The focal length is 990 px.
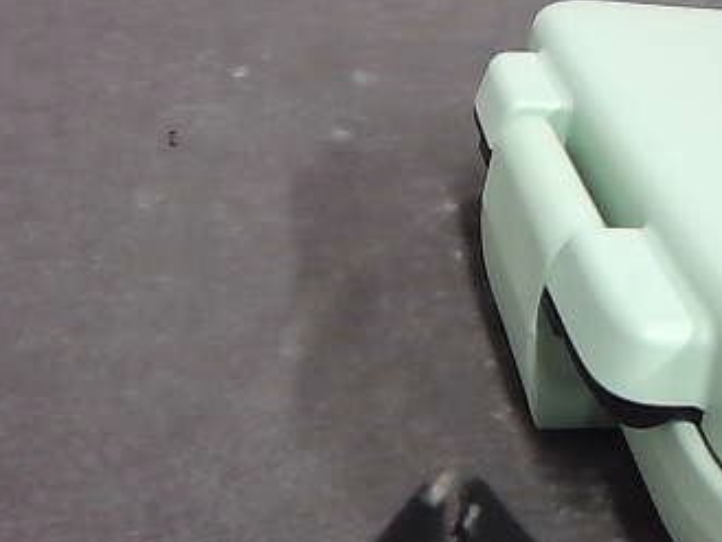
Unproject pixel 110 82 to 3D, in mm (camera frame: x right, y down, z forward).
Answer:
(-120, -92, 498)

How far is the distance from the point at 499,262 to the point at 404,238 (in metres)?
0.078

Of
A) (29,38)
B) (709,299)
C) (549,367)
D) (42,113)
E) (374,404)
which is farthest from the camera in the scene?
(29,38)

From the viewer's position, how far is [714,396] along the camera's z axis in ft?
0.718

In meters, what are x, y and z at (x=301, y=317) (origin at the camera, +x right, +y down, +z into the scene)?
(-0.020, 0.016, 0.349)

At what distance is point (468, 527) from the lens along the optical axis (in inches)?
4.14

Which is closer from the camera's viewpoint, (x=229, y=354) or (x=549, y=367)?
(x=549, y=367)

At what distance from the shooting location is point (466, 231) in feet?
1.333

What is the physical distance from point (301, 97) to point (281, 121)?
0.030m

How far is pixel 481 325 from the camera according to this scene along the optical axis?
352mm

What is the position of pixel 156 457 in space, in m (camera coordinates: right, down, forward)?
(-0.057, 0.053, 0.289)

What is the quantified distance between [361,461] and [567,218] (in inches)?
3.65

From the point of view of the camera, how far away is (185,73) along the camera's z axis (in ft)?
1.694

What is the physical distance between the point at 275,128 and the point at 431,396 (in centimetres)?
19.7

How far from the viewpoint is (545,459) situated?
297mm

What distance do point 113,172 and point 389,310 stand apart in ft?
0.466

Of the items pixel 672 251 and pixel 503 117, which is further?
pixel 503 117

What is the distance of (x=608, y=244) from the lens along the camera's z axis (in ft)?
0.820

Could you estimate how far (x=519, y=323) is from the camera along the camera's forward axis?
0.306m

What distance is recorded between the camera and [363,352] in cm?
33.5

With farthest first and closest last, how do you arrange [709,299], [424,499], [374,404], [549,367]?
[374,404]
[549,367]
[709,299]
[424,499]

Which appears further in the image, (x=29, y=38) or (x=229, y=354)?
(x=29, y=38)

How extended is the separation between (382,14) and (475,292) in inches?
11.78
